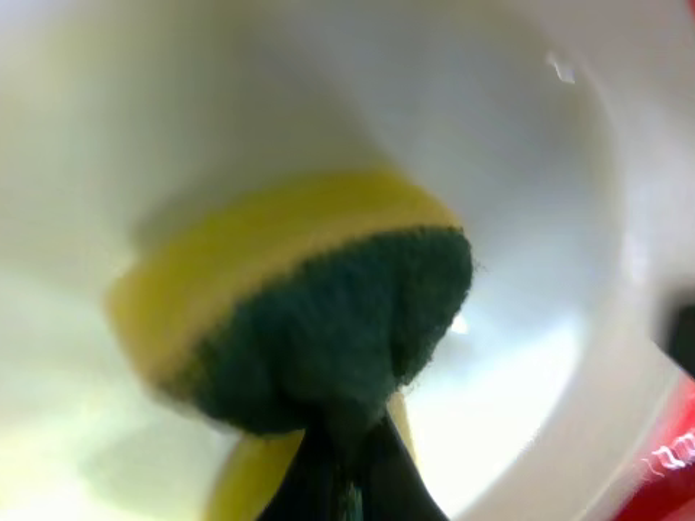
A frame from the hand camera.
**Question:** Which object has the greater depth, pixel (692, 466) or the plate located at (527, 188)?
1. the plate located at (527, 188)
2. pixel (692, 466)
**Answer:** 2

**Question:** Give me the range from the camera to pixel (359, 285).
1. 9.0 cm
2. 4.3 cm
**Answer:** 1

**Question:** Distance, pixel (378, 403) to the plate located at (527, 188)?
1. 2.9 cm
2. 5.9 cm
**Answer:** 2

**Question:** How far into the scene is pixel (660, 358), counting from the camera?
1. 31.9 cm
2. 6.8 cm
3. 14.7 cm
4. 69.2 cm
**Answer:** 3

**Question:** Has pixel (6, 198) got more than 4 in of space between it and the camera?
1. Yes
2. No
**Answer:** 2

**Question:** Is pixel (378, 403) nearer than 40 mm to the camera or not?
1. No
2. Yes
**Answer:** 1

